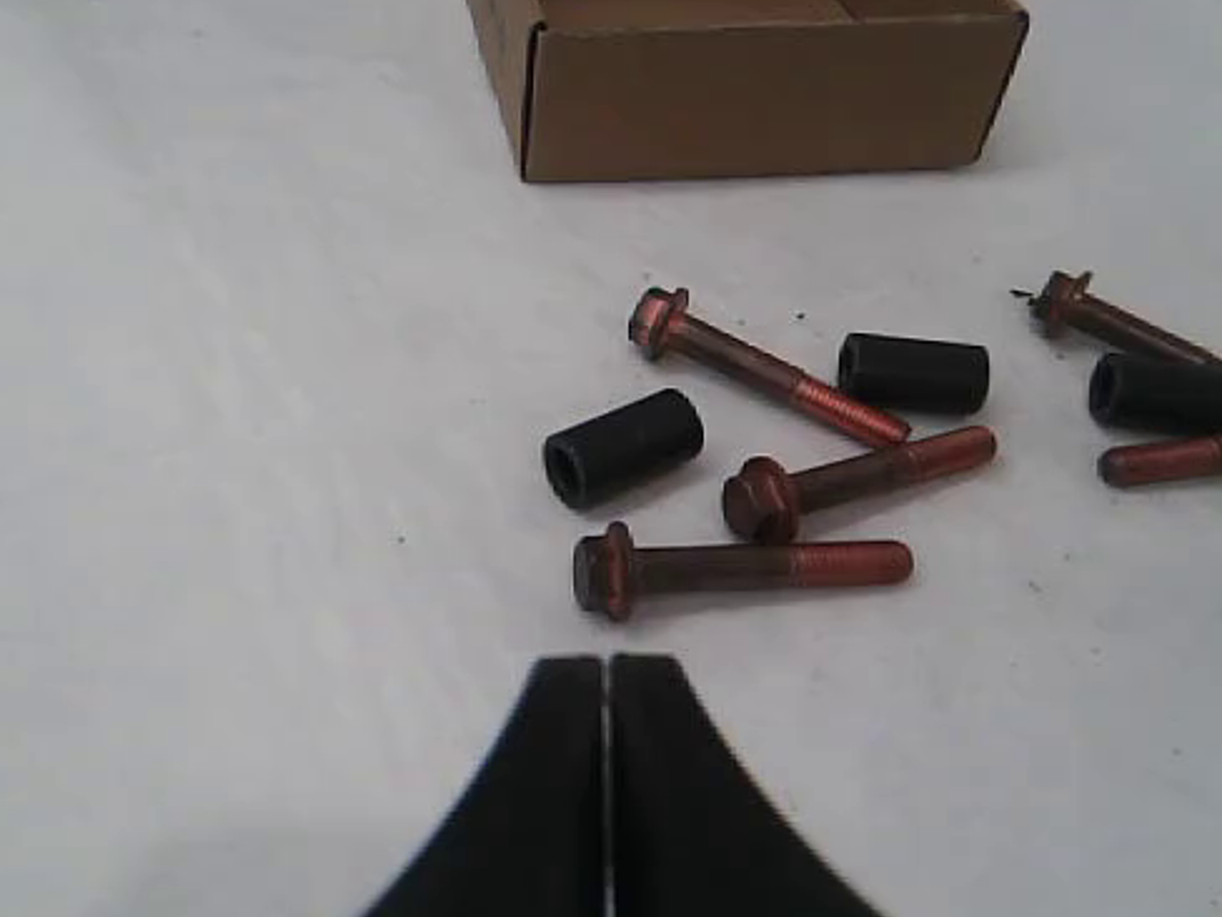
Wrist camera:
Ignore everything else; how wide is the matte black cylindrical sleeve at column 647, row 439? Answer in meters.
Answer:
Probably around 0.017 meters.
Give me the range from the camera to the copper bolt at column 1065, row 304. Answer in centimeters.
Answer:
33.2 centimeters from the camera.
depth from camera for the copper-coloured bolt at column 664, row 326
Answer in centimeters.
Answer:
I'd estimate 30.6 centimeters.
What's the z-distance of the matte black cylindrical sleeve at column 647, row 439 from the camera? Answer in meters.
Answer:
Roughly 0.274 meters from the viewpoint.
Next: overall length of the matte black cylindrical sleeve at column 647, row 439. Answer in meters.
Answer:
Approximately 0.037 meters.
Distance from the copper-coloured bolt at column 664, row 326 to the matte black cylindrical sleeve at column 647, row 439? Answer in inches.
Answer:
Somewhere around 1.7 inches.
